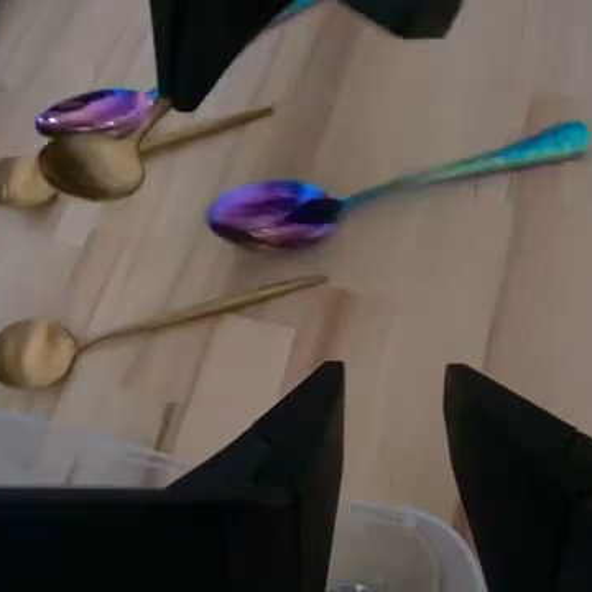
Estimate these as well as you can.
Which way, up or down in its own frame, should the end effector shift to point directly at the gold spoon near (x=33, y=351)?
The gripper should go down.

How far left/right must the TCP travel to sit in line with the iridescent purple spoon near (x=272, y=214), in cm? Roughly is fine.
Estimate: 5 cm left.

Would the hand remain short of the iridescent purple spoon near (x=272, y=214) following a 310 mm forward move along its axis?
No

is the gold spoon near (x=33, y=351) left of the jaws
Yes

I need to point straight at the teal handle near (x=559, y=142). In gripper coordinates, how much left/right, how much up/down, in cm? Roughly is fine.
It's 10 cm right and 4 cm up.

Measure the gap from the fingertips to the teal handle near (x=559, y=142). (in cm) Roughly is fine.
Roughly 23 cm.

